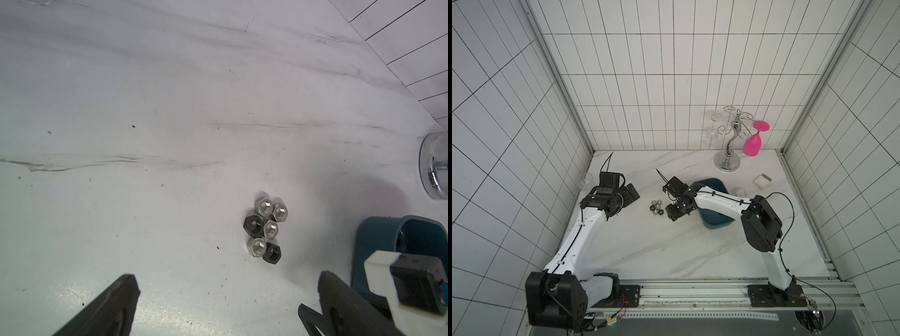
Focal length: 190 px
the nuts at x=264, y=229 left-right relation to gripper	Right
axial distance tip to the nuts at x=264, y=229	13.7 cm
